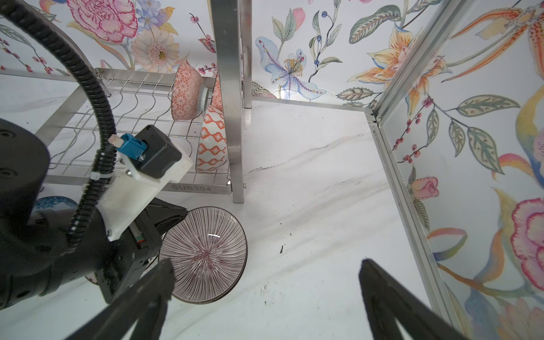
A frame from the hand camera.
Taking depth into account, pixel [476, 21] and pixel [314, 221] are 0.45 m apart.
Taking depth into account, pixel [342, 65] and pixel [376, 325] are 0.55 m apart.
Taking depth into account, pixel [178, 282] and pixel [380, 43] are 0.61 m apart.
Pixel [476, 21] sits 0.35 m from the camera.
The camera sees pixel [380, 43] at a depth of 0.46 m.
